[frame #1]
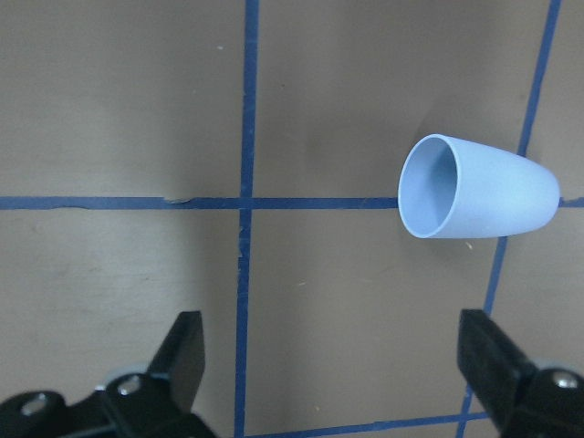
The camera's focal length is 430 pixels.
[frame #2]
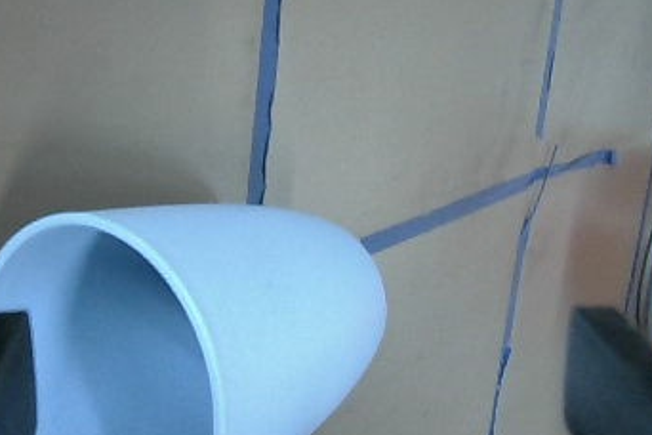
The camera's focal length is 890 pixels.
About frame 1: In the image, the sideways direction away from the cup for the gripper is left.
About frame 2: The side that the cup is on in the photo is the left.
